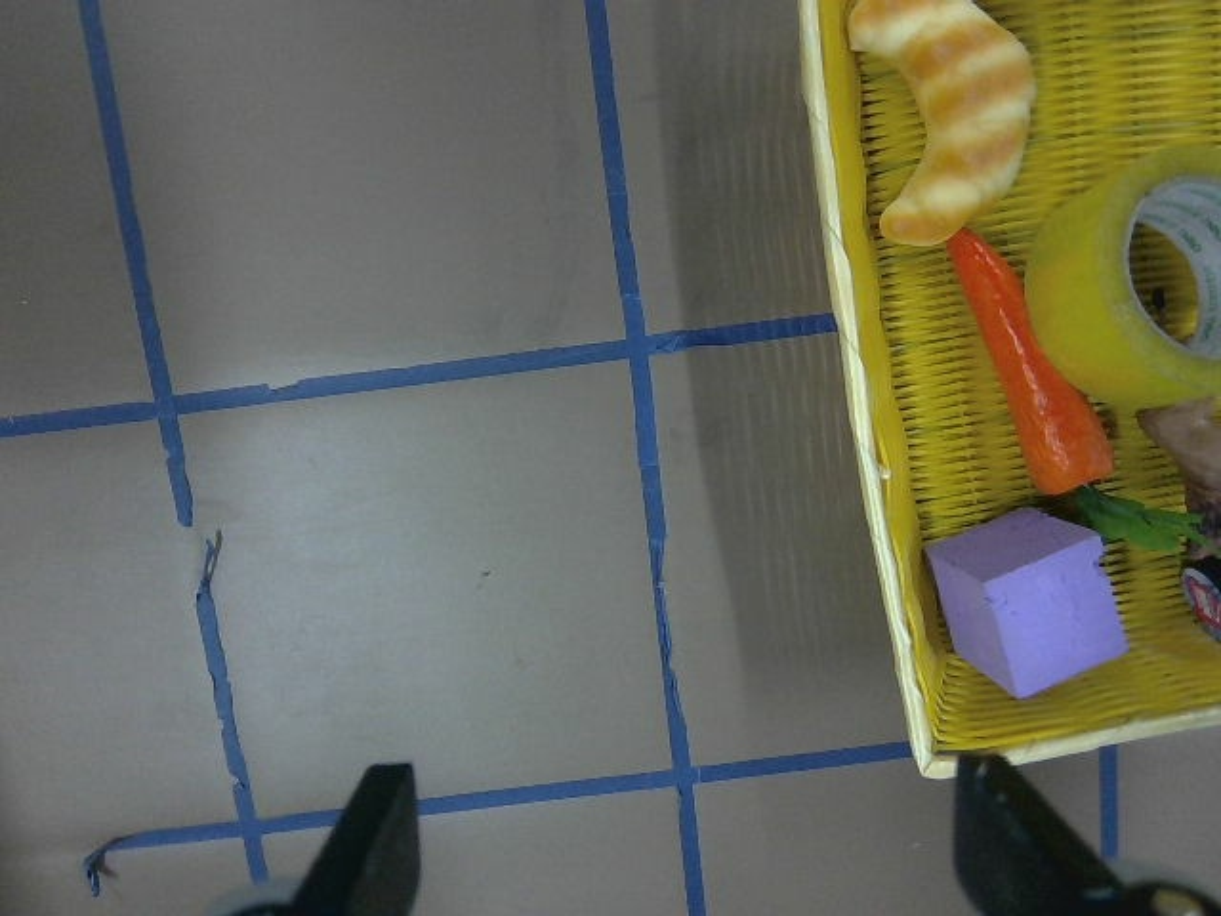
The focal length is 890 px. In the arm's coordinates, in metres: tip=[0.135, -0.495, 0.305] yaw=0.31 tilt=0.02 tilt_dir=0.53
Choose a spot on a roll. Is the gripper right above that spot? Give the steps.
Roll: at (1096, 329)
Where the gripper would land: (633, 514)
Error right in the image ≈ 0.198 m
Error up in the image ≈ 0.087 m
Image right, in the arm's axes = (cos(yaw), sin(yaw)) = (cos(0.31), sin(0.31)) = (0.952, 0.305)
Image up, in the arm's axes = (-sin(yaw), cos(yaw)) = (-0.305, 0.952)
Move = error right · image right + error up · image up = 0.198 · (0.952, 0.305) + 0.087 · (-0.305, 0.952) = (0.162, 0.143) m
New position = tip + move = (0.135, -0.495) + (0.162, 0.143) = (0.297, -0.352) m
Length of the move = √(0.162² + 0.143²) = 0.216 m
Lined up (within 0.02 m)? 0.216 ≥ 0.02, so no
